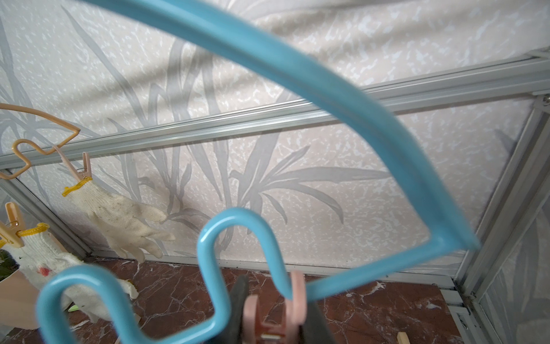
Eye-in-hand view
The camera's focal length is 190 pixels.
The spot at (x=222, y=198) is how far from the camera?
Approximately 469mm.
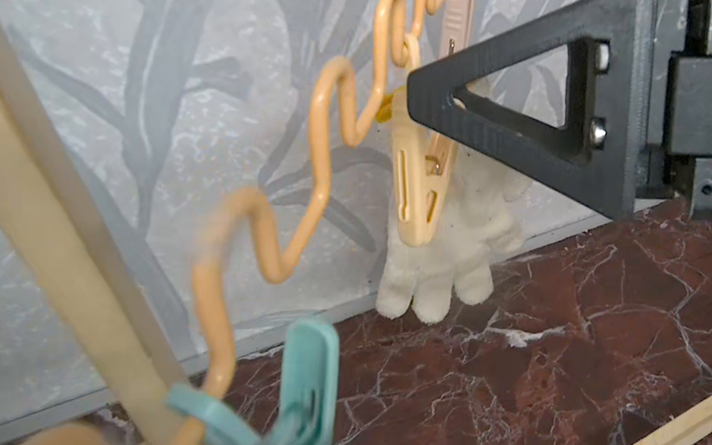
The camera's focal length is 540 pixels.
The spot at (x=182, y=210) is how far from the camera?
Approximately 538mm.
